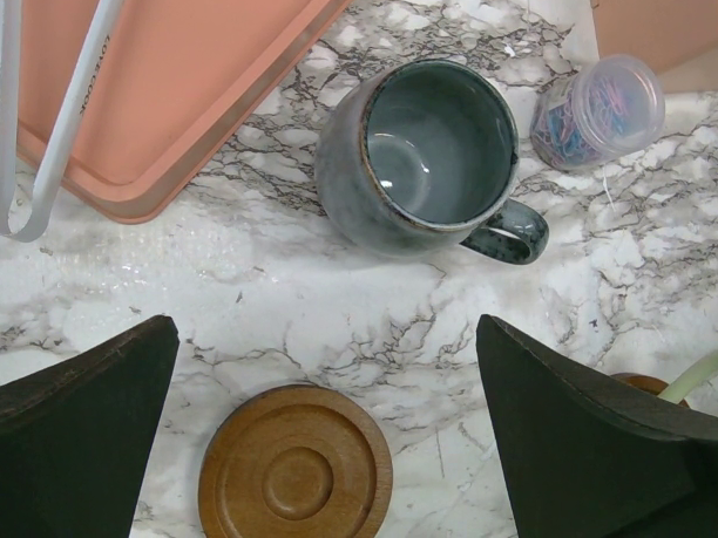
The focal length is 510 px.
**which way sideways does the brown coaster at [298, 464] need to go in the picture to line up with the gripper? Format: JSON**
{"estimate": "right"}

**Advancing 0.04 metres: do the gripper fingertips pass the brown coaster at [298, 464]? Format: JSON**
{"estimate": true}

**Where is the brown coaster at [298, 464] relative to the grey-blue mug in the image, left or right? Format: JSON**
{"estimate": "left"}

**in the photo, does the brown coaster at [298, 464] have to go down or up to get to the grey-blue mug? Format: JSON**
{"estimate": "up"}

**How far should the grey-blue mug at [415, 162] move left/right, up/down and forward/back, in the camera's frame, to reach where the tray at [208, 45] is? Answer in m. No need to be exact. Count right and down and forward as positive. Format: JSON**
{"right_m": -0.12, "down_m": -0.06, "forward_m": -0.04}

